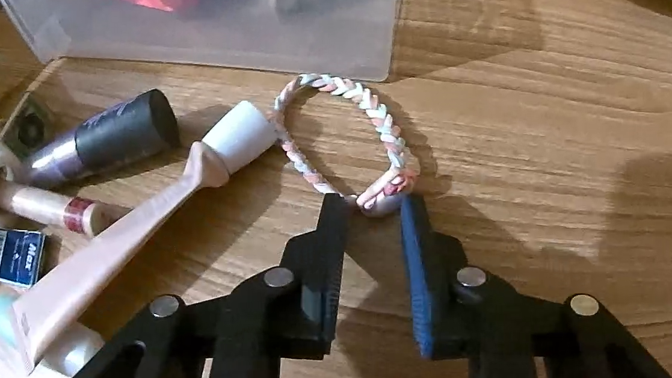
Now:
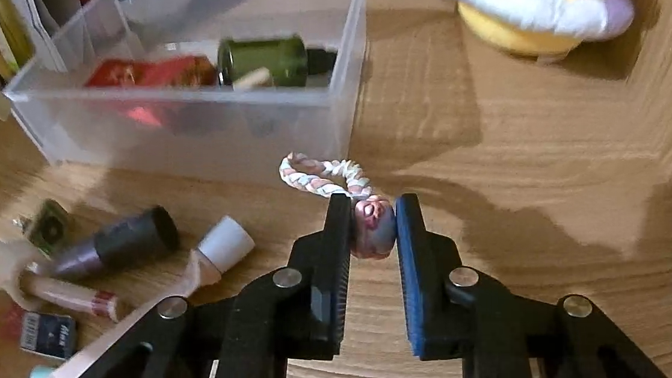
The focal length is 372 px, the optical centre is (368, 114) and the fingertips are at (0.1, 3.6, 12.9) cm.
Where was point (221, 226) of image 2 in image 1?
[237, 111]
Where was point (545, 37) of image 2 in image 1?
out of view
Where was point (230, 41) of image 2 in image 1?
out of view
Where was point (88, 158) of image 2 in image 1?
[83, 52]
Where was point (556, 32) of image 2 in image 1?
out of view
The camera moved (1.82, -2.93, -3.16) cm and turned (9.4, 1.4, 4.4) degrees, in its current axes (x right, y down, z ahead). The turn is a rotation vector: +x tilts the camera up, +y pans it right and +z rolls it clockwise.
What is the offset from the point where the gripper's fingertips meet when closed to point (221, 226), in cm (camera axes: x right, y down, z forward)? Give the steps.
Match in image 1: (237, 111)
Lens distortion: too large to triangulate
Depth by eye ~ 16.6 cm
Right of the camera ~ -7.2 cm
Down from the camera ~ 5.5 cm
Offset = (right, down, depth) - fingertips = (-7.2, 5.5, 16.6) - (0.1, 3.6, 12.9) = (-7.3, 1.9, 3.7) cm
Between the fingers? no
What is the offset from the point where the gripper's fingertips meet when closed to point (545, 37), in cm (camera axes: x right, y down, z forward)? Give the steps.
Match in image 1: out of view, so can't triangulate
Depth by eye ~ 22.8 cm
Right of the camera ~ 12.0 cm
Down from the camera ~ -5.2 cm
Offset = (right, down, depth) - fingertips = (12.0, -5.2, 22.8) - (0.1, 3.6, 12.9) = (11.9, -8.8, 9.9) cm
Between the fingers? no
